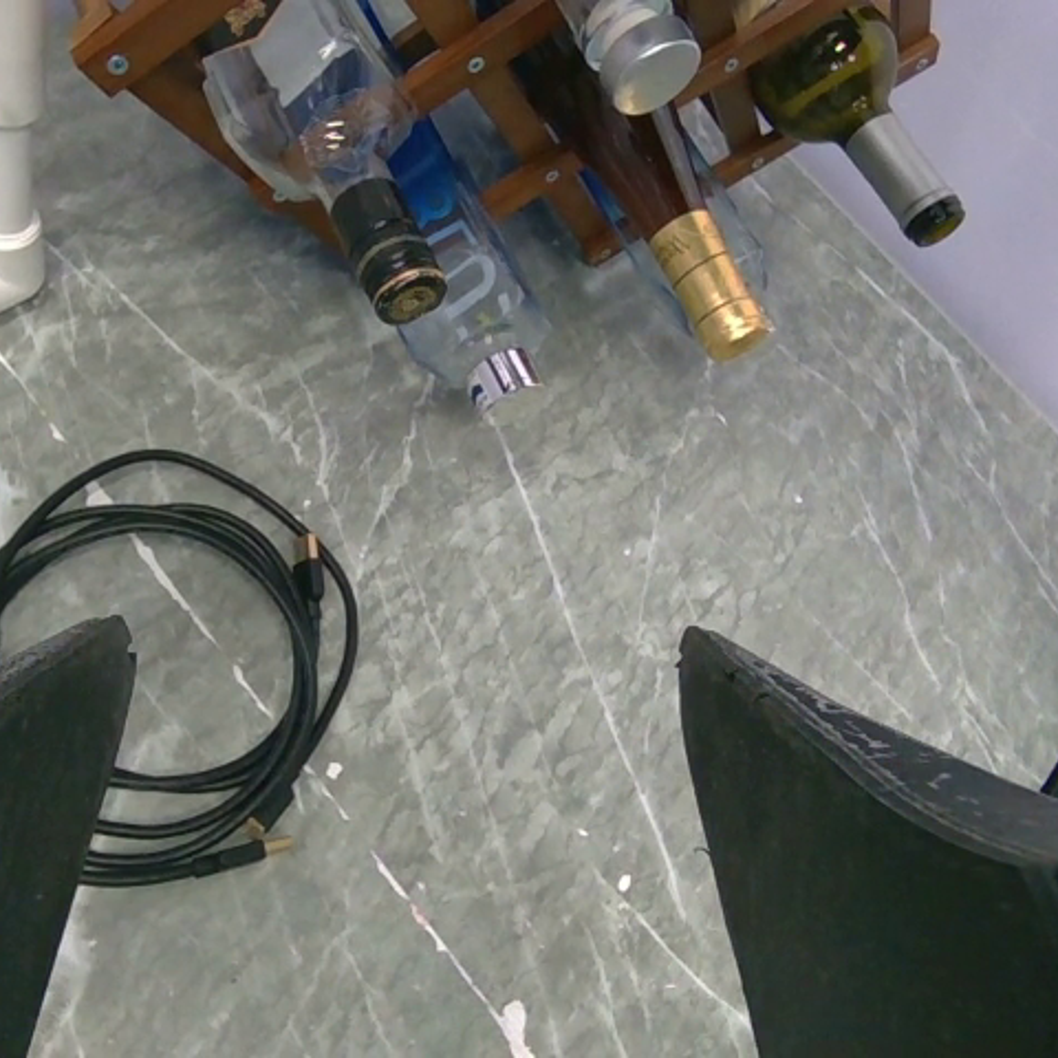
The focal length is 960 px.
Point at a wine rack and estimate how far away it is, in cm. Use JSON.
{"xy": [135, 42], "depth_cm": 33.9}
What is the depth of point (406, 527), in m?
0.478
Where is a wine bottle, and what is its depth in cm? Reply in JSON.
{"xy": [309, 104], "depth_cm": 35.9}
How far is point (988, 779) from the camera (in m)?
0.088
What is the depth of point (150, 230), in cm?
51.0
